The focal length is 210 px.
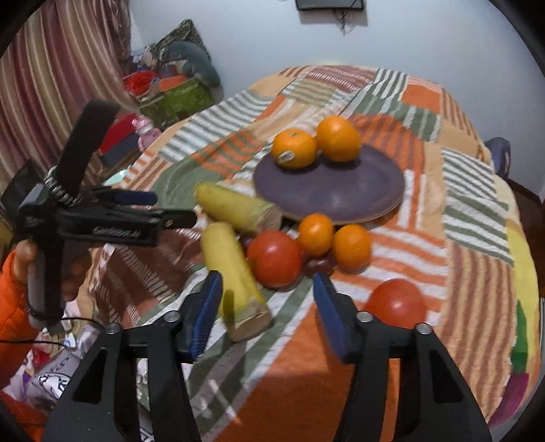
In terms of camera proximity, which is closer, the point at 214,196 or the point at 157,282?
the point at 157,282

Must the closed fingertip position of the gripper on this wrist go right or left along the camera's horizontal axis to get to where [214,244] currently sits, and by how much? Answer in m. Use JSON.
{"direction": "left", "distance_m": 0.045}

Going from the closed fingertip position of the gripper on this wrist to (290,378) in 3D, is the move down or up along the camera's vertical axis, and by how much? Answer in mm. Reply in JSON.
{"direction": "down", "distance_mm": 58}

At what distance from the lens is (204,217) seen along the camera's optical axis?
240 millimetres

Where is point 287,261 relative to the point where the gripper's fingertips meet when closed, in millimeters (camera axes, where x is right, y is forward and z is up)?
(15, 23, 10)

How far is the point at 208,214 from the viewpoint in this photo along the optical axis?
0.239m

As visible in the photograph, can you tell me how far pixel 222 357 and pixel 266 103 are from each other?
0.507 metres

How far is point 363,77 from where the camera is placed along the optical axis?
453 mm

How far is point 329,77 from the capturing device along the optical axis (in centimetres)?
45.8

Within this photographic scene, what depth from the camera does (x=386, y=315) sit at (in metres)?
0.108

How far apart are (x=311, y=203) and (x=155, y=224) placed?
163 mm

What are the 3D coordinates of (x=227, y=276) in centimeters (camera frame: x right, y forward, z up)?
(-2.8, 14.6, -3.7)

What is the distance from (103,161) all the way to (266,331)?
1.118 metres

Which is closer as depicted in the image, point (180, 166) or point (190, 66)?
point (180, 166)

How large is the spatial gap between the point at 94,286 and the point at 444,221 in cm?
47.5

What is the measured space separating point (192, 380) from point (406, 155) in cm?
36.8

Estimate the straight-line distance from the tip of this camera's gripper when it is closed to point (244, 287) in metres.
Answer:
0.019

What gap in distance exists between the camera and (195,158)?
1.048 ft

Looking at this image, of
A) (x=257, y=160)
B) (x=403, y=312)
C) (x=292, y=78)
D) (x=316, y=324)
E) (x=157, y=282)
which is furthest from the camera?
(x=292, y=78)

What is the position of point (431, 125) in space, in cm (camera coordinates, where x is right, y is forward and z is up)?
(35.8, 31.1, 21.6)

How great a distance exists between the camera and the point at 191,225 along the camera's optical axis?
0.192m

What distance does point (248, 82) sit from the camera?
1297 millimetres

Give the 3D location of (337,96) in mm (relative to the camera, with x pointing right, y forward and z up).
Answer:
(178, 435, 323)

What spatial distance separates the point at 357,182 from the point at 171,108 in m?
1.443

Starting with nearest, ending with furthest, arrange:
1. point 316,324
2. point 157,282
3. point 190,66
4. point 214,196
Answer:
point 316,324 < point 157,282 < point 214,196 < point 190,66

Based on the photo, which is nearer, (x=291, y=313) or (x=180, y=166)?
(x=291, y=313)

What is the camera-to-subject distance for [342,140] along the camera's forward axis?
0.236 meters
